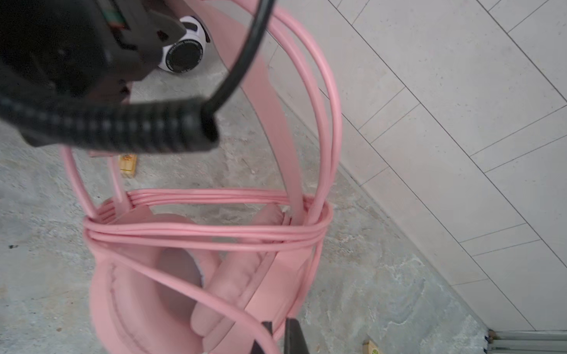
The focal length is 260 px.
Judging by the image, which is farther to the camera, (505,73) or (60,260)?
(505,73)

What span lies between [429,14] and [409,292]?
46.4cm

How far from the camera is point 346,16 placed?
0.461 m

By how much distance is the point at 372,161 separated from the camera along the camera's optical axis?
57.4cm

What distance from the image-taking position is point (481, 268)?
552 mm

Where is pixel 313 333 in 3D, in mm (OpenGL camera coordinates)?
(46, -228, -395)

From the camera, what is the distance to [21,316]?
0.258 metres

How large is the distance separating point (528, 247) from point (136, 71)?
2.138 feet

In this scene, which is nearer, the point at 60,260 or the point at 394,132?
the point at 60,260

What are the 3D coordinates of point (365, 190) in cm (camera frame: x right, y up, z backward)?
(19.4, -3.2, -61.9)

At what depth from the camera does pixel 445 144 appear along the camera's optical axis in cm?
47.5

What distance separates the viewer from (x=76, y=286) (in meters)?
0.289

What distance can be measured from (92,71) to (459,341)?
71.3 cm

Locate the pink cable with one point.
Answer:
[202, 237]

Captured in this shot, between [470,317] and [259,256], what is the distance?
654 mm

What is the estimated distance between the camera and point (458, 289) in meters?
0.609

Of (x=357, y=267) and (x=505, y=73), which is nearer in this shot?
(x=505, y=73)

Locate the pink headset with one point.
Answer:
(138, 310)

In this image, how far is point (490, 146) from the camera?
439mm
